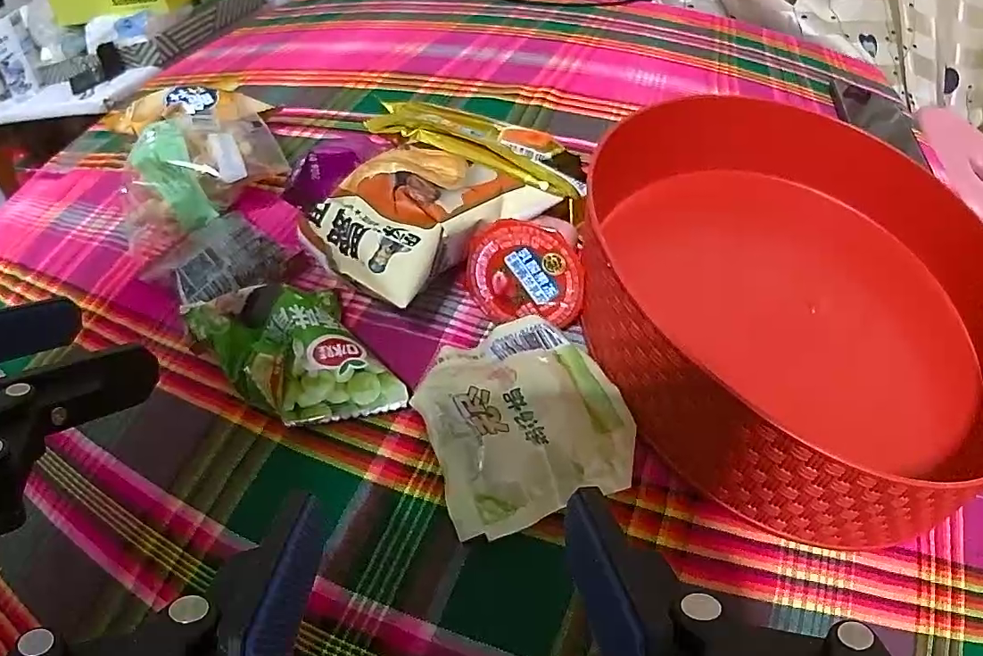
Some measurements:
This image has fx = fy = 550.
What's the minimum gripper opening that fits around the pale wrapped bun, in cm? 6.3cm
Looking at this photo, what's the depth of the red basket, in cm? 11.5cm
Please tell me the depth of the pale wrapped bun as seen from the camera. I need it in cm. 16.5cm
